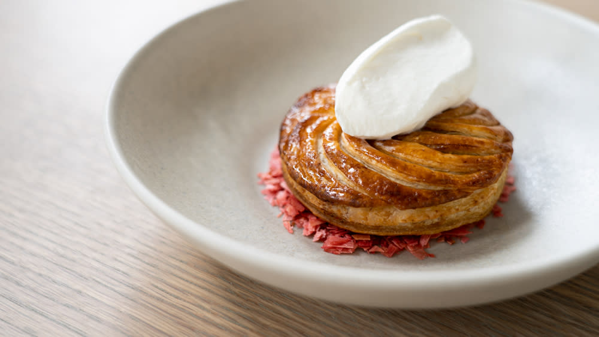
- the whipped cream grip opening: 3.8 cm
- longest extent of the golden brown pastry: 8.8 cm
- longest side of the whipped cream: 6.3 cm
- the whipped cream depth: 28.8 cm
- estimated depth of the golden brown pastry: 27.2 cm
